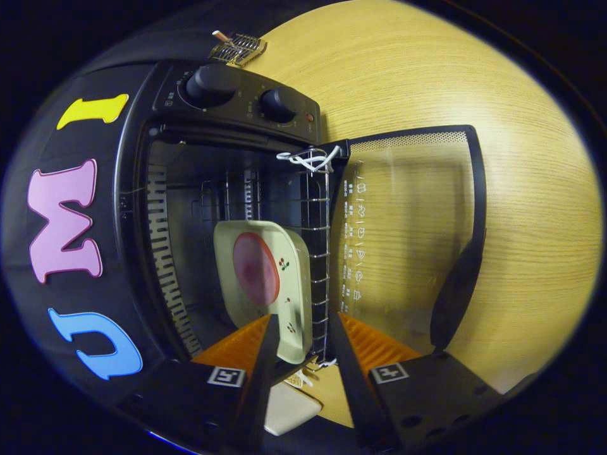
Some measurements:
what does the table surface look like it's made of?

it looks like light-colored wood or a wood-look laminate.

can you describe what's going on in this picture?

a gripper with orange fingertips is reaching toward an open black toaster oven that has a pale tray with a reddish oval on it inside.

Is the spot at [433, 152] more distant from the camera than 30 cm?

No

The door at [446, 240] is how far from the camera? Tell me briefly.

I'd say 14.4 cm.

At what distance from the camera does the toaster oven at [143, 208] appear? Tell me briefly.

About 9.1 cm.

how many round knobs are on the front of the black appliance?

there are two knobs visible.

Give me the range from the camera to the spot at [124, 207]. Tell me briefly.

Approximately 8.0 cm.

